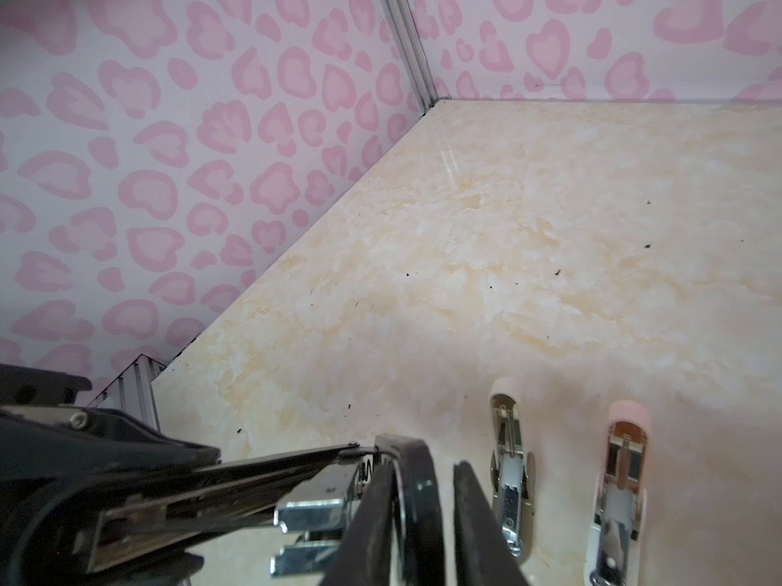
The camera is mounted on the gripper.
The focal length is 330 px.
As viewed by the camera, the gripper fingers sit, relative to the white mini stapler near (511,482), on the left.
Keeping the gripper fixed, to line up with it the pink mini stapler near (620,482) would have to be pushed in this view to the left.
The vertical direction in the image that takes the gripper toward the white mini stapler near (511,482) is down.
